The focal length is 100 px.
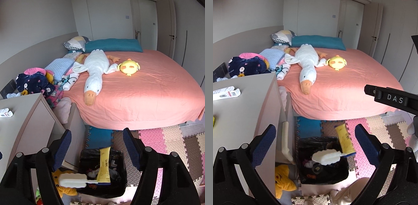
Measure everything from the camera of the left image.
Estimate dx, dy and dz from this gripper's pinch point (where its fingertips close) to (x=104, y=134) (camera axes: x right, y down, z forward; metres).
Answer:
(0.034, 0.294, 0.865)

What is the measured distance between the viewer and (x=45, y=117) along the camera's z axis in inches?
14.47

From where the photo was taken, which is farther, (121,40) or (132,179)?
(121,40)

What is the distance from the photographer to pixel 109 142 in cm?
91.9

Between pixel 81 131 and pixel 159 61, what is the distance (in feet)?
4.617

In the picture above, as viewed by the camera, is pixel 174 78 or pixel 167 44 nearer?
pixel 174 78

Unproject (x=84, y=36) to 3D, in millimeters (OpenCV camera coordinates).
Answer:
(-480, -1876, 2221)

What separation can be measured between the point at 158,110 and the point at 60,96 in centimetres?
82.2

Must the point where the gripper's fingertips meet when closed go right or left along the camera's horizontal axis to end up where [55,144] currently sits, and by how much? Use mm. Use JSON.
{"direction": "left", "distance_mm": 39}

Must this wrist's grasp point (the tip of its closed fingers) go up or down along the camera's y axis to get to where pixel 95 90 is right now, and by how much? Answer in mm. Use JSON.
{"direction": "up", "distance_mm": 131}

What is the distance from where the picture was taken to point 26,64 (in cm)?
66.3

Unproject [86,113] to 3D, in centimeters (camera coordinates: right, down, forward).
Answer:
(-14.0, 9.5, 80.5)

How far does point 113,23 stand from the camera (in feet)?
6.491

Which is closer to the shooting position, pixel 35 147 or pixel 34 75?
pixel 35 147

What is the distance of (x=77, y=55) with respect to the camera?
132.3 centimetres

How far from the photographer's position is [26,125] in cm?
24.4

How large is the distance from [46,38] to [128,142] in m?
1.465

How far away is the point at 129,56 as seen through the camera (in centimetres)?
132.5

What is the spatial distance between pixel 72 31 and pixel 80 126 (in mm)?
2206

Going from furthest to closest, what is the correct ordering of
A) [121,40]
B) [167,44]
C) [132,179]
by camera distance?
[167,44], [121,40], [132,179]

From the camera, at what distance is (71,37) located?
5.759ft

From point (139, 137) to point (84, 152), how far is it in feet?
1.904

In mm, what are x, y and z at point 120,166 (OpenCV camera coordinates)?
(150, 494, 628)

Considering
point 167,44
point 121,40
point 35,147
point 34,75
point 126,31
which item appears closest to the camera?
point 35,147

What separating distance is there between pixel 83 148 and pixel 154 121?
0.740 metres

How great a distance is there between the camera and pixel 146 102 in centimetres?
71.1

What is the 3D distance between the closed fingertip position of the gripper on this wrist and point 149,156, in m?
0.078
